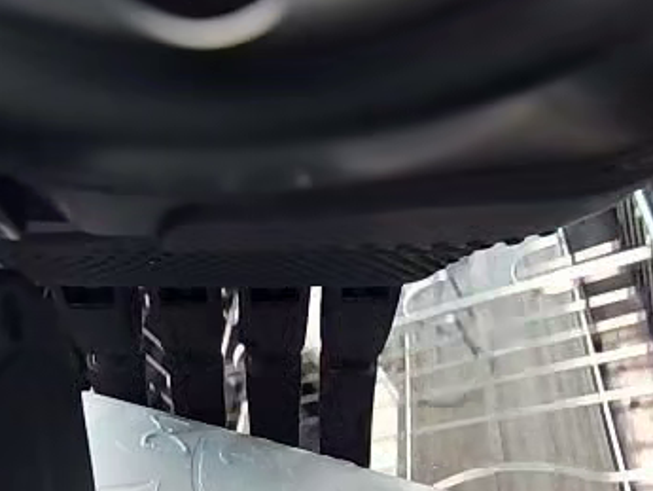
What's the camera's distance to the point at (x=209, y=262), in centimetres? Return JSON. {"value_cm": 7.5}
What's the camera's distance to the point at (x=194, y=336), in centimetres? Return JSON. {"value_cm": 11.5}
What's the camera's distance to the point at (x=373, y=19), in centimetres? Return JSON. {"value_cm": 5.3}
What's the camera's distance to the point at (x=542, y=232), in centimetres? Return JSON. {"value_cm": 7.5}
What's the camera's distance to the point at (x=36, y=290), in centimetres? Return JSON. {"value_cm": 5.9}
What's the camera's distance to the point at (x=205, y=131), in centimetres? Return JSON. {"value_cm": 5.6}
